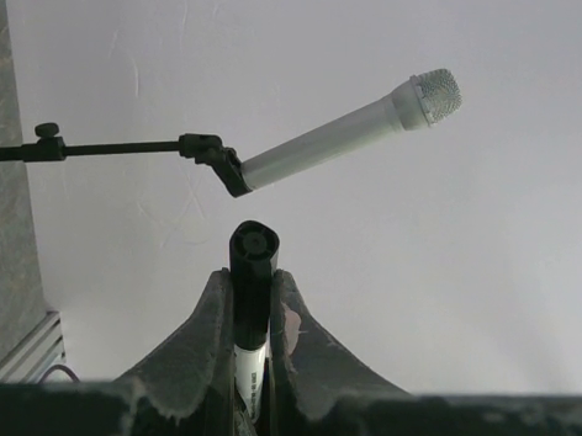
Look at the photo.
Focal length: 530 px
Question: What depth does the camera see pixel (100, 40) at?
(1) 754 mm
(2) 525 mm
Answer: 1

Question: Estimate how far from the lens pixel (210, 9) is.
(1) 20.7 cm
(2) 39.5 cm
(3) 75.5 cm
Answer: 3

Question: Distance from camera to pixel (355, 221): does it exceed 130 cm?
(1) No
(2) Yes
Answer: 1

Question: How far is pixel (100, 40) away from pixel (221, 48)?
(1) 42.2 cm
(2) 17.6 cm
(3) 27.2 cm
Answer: 2

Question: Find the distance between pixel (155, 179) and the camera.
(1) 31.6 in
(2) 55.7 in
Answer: 1

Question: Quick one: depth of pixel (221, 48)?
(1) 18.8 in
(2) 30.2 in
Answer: 2

